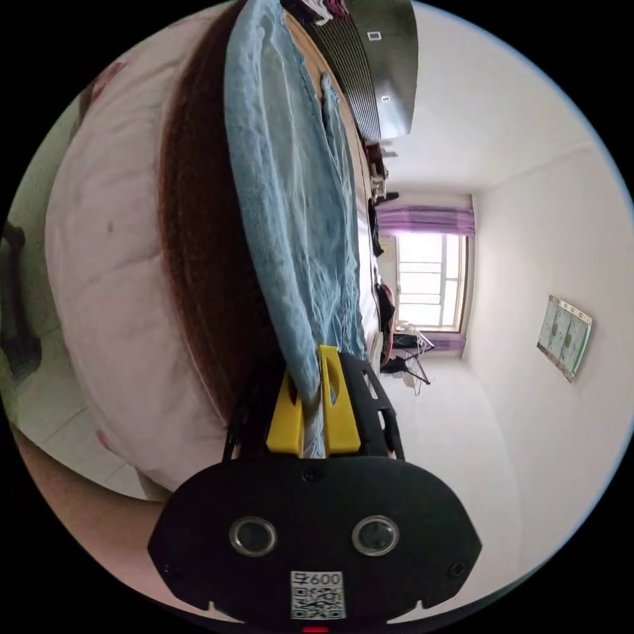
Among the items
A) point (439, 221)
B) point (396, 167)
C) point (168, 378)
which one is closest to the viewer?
point (168, 378)

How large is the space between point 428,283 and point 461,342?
6.993 ft

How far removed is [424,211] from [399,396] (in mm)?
4894

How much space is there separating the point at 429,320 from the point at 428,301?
0.634 m

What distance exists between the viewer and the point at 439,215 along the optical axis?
4.122 meters

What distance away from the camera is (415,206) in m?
4.274

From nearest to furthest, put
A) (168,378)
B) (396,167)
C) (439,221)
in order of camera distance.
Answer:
1. (168,378)
2. (396,167)
3. (439,221)

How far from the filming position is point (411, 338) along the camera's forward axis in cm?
394.0

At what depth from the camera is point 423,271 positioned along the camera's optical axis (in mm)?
5028

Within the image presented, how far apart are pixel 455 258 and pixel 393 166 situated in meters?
3.281

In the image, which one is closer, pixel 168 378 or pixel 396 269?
pixel 168 378

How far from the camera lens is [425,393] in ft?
13.032

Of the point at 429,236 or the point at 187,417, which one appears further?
the point at 429,236

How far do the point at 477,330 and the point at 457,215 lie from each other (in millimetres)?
3252

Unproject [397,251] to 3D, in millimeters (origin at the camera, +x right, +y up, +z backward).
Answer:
(2309, 1894, -4948)

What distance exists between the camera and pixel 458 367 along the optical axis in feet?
14.793

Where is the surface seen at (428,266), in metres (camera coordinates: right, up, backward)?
(3.298, 1.524, -4.935)

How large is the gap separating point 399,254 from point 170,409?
579.3cm

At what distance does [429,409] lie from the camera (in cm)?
350.8

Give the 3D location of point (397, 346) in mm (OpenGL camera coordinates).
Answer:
(1761, -635, -3841)

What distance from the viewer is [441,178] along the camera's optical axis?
3.093m

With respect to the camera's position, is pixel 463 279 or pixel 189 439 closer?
pixel 189 439

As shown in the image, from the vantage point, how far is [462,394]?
3.608 metres
